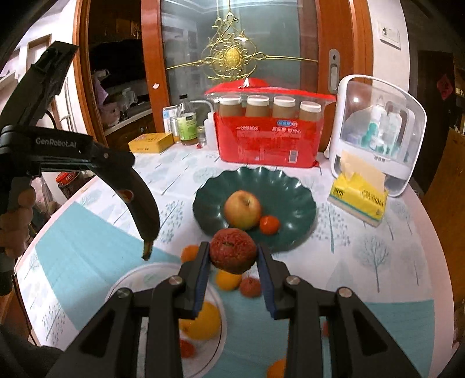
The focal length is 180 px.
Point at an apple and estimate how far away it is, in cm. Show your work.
Pixel: (243, 209)
Edge pixels: (224, 204), (260, 215)
Size in pixels = √((260 − 224)² + (215 − 204)²) = 38 px
Real size ≈ 6.3 cm
Distance = focal length × real size ÷ size in pixels = 180 × 6.3 ÷ 38 = 29.8 cm
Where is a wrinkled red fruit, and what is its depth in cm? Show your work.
Pixel: (233, 249)
Edge pixels: (211, 241), (255, 260)
Size in pixels = √((255 − 211)² + (260 − 241)²) = 48 px
Real size ≈ 3.0 cm
Distance = focal length × real size ÷ size in pixels = 180 × 3.0 ÷ 48 = 11.2 cm
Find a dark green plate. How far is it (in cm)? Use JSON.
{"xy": [283, 197], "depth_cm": 37.7}
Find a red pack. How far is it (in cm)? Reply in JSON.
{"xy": [288, 141], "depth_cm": 42.5}
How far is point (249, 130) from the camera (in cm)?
42.3
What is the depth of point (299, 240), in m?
0.293
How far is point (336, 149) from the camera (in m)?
0.384
